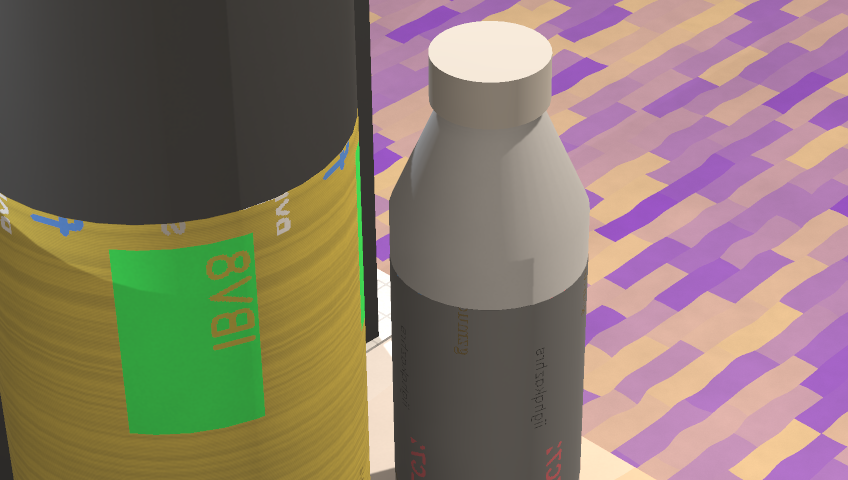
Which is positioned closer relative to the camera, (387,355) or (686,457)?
(387,355)

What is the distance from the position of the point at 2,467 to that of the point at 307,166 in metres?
0.166

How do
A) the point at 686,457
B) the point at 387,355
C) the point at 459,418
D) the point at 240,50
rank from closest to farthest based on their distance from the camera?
1. the point at 240,50
2. the point at 459,418
3. the point at 387,355
4. the point at 686,457

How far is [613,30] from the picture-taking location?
2.079m

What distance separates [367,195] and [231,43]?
212mm

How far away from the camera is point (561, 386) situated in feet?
1.844

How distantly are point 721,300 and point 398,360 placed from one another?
117.7 cm

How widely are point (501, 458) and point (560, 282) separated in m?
0.054

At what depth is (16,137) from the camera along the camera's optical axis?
0.447 m

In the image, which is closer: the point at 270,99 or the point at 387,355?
the point at 270,99

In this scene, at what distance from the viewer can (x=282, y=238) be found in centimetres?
46.4

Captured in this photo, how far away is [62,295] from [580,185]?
0.145 metres

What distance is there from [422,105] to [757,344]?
0.442 m

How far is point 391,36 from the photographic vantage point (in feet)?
6.804

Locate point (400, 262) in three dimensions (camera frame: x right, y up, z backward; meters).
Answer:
(-0.006, -0.006, -0.547)

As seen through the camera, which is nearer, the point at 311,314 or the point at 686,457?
the point at 311,314

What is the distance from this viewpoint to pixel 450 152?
0.528 meters

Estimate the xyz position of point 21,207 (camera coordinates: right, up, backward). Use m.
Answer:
(-0.084, 0.007, -0.457)

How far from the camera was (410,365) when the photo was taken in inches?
22.09

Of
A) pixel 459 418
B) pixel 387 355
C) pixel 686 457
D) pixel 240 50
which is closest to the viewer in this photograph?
pixel 240 50

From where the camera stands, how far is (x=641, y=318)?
1700 mm

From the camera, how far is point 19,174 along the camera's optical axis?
452 millimetres

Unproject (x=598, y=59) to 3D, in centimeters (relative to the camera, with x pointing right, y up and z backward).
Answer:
(16.3, 16.8, -203.3)
